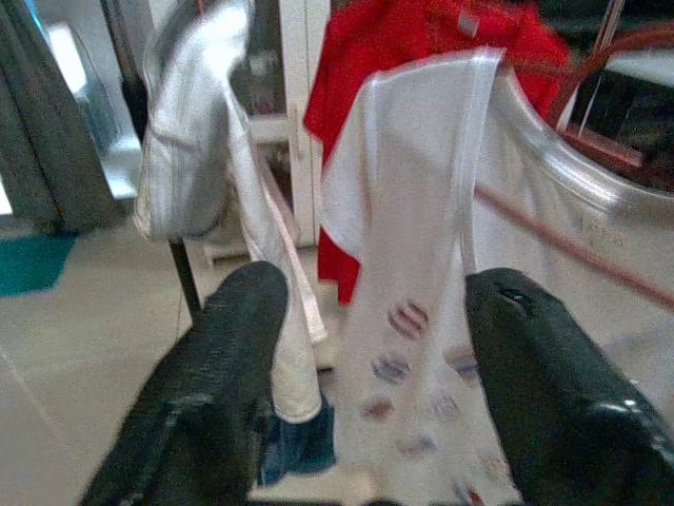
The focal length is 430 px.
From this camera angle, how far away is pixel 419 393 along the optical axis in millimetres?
442

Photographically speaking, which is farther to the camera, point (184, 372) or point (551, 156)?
point (551, 156)

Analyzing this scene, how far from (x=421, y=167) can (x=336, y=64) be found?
1.434 feet

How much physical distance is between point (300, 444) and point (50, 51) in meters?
1.180

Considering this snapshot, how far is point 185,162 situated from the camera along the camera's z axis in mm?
544

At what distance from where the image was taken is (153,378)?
66 mm

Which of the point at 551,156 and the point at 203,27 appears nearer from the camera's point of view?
the point at 551,156

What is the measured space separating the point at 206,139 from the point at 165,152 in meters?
0.067

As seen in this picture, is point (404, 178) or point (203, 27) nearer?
point (404, 178)

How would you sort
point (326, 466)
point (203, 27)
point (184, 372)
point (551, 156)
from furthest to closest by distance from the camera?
point (326, 466)
point (203, 27)
point (551, 156)
point (184, 372)

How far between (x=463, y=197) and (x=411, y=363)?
0.211 m

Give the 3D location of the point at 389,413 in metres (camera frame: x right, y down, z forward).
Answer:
(0.059, 0.192, 0.524)

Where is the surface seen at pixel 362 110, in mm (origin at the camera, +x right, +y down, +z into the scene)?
(18, -116, 340)

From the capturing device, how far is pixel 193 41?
0.491 metres

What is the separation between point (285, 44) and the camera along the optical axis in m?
1.048

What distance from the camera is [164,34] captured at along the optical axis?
0.531 metres

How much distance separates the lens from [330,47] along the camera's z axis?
680mm

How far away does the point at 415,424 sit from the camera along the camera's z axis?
47.7cm

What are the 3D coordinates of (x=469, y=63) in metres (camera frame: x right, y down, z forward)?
(0.079, -0.119, 0.263)

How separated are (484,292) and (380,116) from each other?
27.0 cm

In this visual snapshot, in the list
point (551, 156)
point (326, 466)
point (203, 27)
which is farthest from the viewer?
point (326, 466)

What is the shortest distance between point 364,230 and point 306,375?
237 mm

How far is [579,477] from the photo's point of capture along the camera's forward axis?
63 mm
